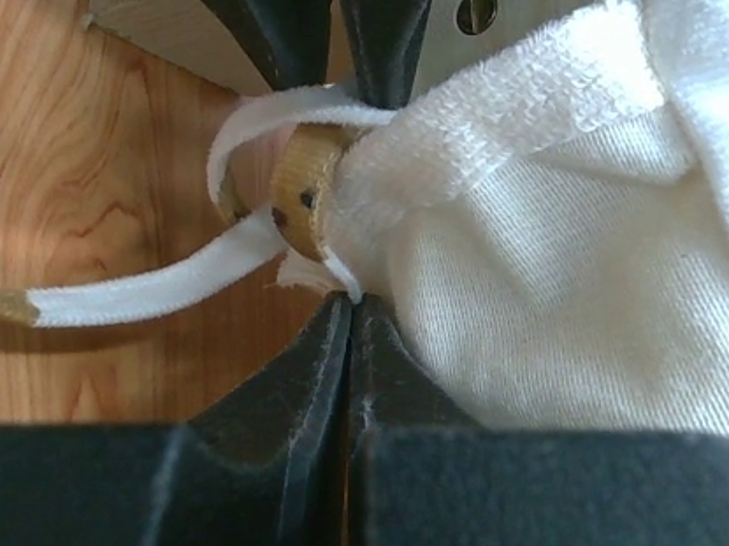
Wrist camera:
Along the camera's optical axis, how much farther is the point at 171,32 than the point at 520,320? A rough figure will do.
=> 0.07 meters
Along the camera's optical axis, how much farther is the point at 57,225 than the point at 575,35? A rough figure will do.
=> 0.07 meters
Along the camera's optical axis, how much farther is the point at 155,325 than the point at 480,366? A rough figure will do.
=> 0.08 meters
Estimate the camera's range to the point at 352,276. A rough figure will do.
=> 0.13 meters
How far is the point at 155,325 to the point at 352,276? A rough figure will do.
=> 0.08 meters
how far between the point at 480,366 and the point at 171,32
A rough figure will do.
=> 0.12 meters
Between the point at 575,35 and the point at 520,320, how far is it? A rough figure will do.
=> 0.04 meters
